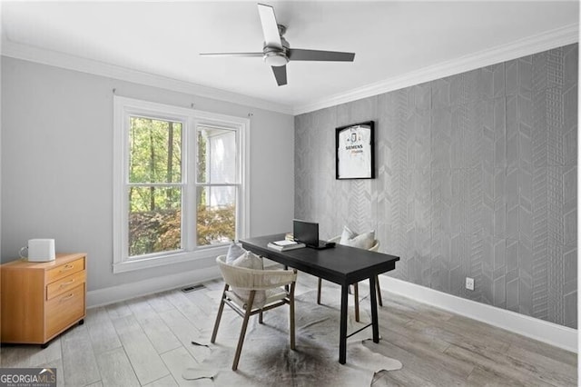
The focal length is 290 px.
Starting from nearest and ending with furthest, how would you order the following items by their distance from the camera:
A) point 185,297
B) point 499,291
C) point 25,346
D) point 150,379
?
point 150,379
point 25,346
point 499,291
point 185,297

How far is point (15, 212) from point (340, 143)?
12.3 feet

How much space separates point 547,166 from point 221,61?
324cm

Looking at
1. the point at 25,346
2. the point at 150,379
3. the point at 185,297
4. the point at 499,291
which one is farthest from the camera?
the point at 185,297

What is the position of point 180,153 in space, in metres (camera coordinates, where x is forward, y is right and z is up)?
(3.88, -1.46, 0.53)

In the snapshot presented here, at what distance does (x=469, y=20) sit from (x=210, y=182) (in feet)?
11.1

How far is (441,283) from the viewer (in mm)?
3232

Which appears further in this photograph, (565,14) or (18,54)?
(18,54)

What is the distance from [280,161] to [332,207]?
1.19 meters

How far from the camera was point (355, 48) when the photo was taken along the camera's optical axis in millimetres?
2807

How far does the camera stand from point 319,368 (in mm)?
2127

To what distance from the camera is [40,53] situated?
2.84m

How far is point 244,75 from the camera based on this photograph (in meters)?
3.54

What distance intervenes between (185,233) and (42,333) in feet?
5.84

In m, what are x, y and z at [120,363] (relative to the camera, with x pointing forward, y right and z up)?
(2.19, -1.27, -1.27)

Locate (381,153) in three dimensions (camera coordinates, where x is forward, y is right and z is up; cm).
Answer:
(379, 118, 52)

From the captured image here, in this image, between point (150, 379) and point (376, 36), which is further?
point (376, 36)

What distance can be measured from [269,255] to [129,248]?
1895 mm

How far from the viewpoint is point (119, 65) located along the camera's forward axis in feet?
10.6

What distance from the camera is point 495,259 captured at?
2.86 metres

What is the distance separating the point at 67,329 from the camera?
265 centimetres

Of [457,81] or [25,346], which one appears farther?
[457,81]

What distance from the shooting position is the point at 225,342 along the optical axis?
97.1 inches
